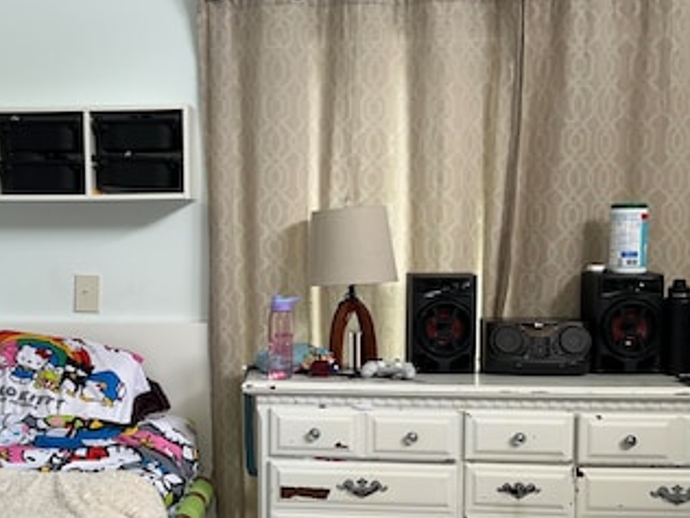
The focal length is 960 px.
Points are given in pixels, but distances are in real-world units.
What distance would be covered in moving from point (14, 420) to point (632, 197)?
6.49 feet

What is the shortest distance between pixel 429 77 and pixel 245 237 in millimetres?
754

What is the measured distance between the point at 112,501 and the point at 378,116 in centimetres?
161

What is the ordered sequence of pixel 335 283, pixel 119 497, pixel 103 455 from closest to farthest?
pixel 119 497 < pixel 103 455 < pixel 335 283

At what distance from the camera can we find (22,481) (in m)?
2.03

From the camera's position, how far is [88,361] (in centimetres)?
285

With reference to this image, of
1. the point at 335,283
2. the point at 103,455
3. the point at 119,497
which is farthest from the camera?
the point at 335,283

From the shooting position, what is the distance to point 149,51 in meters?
3.12

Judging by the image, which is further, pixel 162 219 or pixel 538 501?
pixel 162 219

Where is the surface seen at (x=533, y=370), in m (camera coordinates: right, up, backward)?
(0.53, -0.32, -2.83)

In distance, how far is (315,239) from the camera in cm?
290

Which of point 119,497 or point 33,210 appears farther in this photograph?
point 33,210

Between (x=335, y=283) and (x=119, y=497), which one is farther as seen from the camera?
(x=335, y=283)

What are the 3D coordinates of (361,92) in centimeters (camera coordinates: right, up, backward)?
(4, 52, -309)

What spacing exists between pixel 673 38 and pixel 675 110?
213 millimetres

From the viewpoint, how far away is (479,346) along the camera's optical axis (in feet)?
10.1

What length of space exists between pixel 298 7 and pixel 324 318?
38.6 inches

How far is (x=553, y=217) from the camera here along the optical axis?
10.1 ft

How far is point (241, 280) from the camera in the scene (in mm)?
3082

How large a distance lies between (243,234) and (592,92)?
1147 millimetres

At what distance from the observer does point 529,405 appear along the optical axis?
265 cm

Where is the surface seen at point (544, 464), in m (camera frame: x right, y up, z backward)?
(0.53, -0.55, -2.65)

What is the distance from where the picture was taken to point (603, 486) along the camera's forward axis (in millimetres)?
2632
